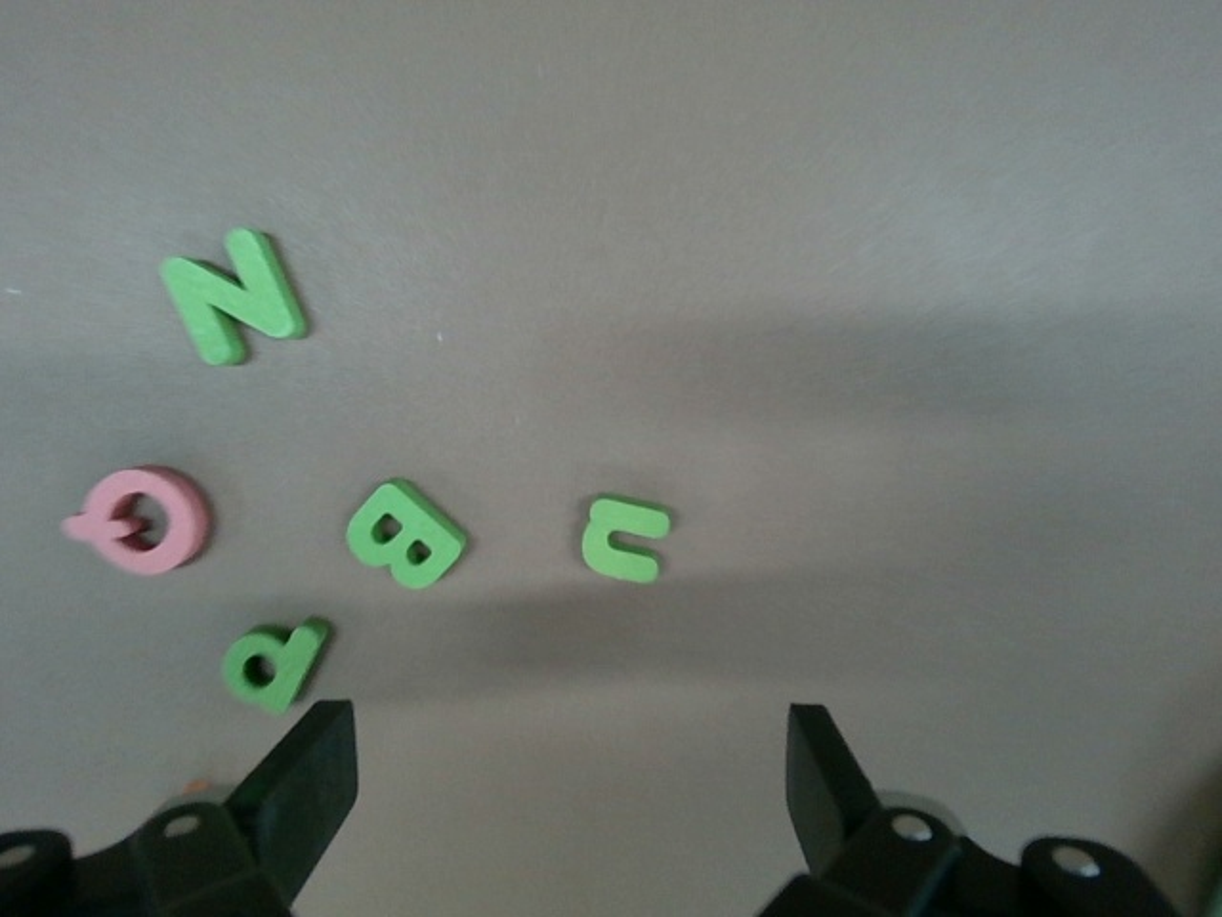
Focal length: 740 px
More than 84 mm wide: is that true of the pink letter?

No.

